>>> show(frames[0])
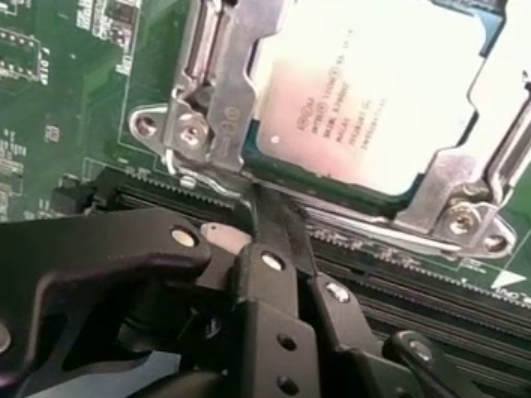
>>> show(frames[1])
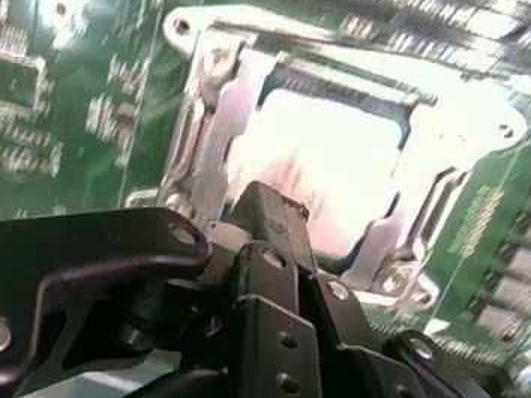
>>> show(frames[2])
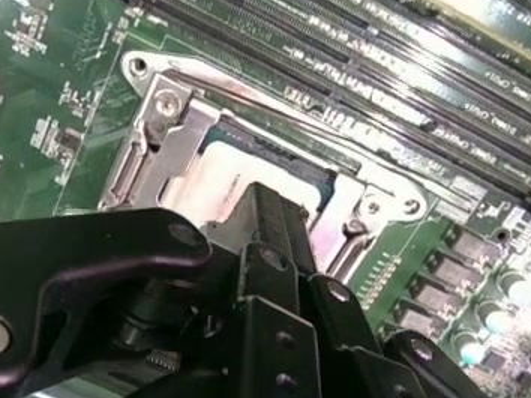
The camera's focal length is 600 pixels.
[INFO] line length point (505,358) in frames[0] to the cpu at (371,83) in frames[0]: 9.1 centimeters
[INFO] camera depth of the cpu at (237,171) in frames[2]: 18.2 centimeters
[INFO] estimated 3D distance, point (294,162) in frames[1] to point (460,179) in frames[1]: 4.8 centimeters
